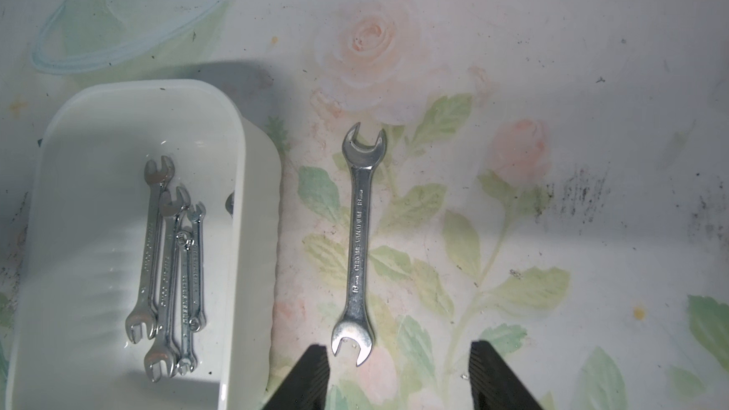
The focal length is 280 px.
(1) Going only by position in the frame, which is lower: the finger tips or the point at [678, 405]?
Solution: the point at [678, 405]
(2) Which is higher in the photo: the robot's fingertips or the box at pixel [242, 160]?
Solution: the box at pixel [242, 160]
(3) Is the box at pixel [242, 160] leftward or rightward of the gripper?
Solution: left
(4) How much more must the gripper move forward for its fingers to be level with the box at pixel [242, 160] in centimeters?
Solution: 10.2 centimetres
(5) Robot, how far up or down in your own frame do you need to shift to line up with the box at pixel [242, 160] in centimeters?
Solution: 2.5 centimetres up
